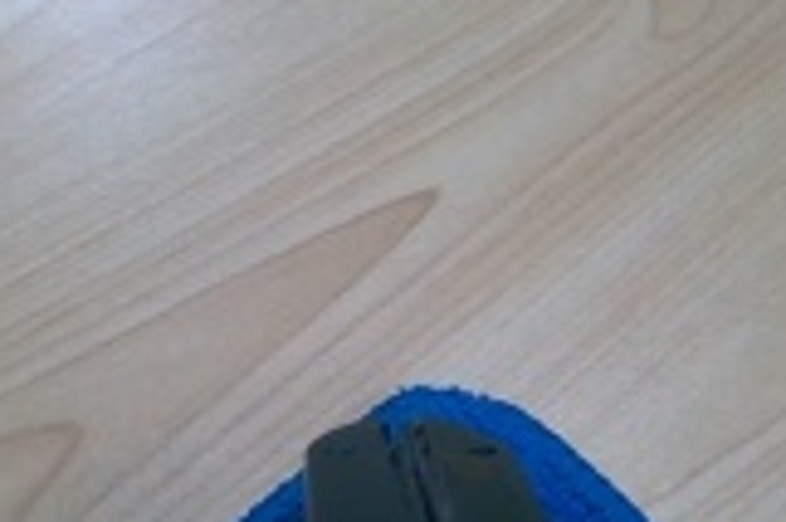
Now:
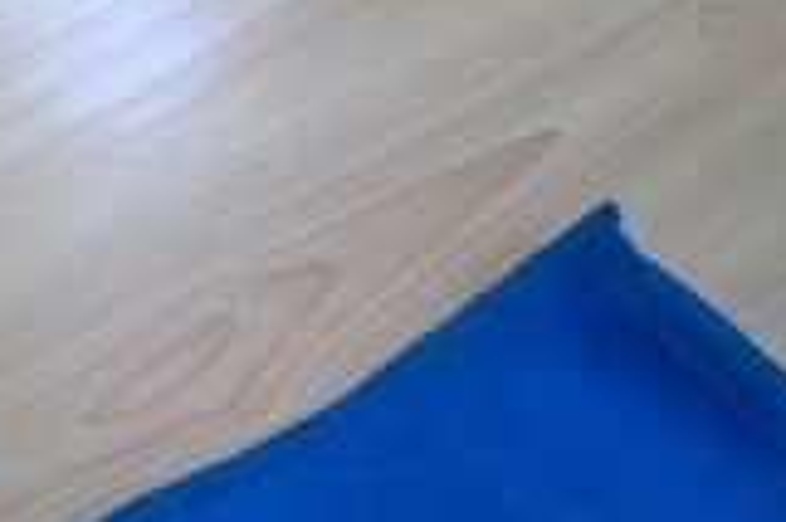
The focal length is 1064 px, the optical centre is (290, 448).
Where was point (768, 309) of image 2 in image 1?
[720, 481]
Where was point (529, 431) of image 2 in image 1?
out of view
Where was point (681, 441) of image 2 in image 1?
out of view
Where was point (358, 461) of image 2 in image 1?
out of view
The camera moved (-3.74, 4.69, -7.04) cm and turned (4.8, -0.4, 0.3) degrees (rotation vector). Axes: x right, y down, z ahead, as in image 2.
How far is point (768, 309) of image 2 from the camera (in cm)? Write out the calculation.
Same point in image 1: (720, 481)
Lens distortion: small
Corrected for the turn = (720, 481) rotated by (-4.8, 0.4, -0.3) degrees = (732, 569)
Shift in y = 569 − 309 = 260 px
Pixels from centre = 569 − 448 = 121 px
Depth = (focal length × move down − pixels from centre × move ahead) / shift = (1064 × 4.69 − 121 × (-7.04)) / 260 = (4990.16 − (-851.84)) / 260 = 5842 / 260 = 22.5 cm
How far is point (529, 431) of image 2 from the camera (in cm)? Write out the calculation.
Same point in image 1: out of view, so can't triangulate
Depth by eye ≈ 19.7 cm
